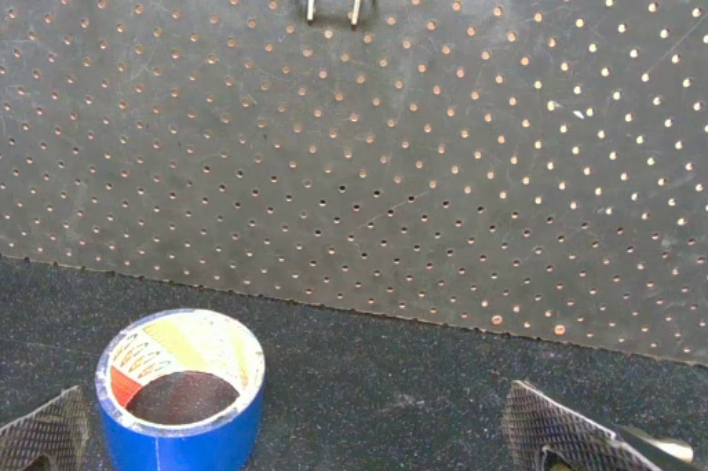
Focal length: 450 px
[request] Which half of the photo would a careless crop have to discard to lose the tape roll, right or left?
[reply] left
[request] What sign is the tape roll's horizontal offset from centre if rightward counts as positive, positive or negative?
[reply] negative
